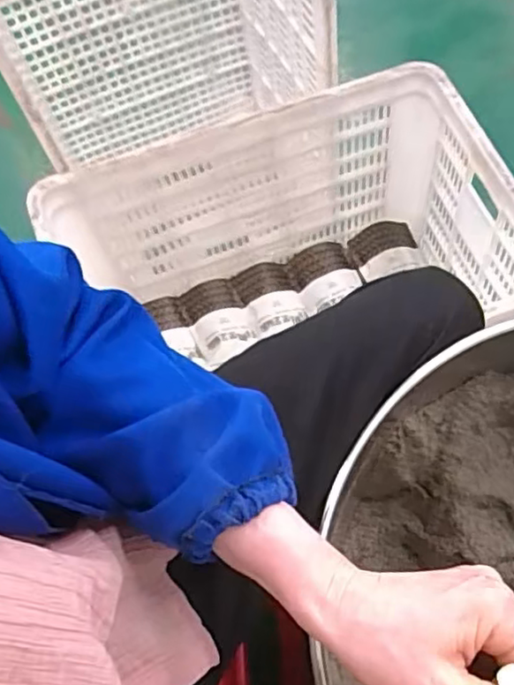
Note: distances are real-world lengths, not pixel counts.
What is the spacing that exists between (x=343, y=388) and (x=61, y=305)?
252 millimetres

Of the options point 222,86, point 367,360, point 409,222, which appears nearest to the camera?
point 367,360

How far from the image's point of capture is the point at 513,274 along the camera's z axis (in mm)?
916

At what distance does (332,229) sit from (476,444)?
26.63 inches

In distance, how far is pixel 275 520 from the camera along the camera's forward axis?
33.4cm

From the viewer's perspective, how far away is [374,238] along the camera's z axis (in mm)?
1230

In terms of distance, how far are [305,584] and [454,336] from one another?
0.999ft

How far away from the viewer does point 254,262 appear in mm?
1208

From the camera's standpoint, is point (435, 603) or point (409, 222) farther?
point (409, 222)

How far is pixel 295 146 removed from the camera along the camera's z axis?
102.9 centimetres

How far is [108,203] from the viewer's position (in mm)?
1000

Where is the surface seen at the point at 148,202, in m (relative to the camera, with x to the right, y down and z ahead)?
(-0.154, -0.203, 1.018)

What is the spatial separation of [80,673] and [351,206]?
3.336 feet

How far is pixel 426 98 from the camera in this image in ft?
3.28

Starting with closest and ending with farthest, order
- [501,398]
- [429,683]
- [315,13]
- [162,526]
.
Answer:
[429,683]
[162,526]
[501,398]
[315,13]

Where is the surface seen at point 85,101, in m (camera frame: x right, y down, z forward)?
(-0.303, -0.431, 1.283)

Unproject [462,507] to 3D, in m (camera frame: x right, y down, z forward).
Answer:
(0.207, 0.166, 0.608)

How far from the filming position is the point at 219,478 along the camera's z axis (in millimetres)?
329

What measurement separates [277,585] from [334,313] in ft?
0.98

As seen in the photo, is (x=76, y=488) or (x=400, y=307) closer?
(x=76, y=488)

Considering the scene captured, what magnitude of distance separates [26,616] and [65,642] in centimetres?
2.7

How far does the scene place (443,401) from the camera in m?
0.61

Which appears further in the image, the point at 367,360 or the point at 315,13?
the point at 315,13
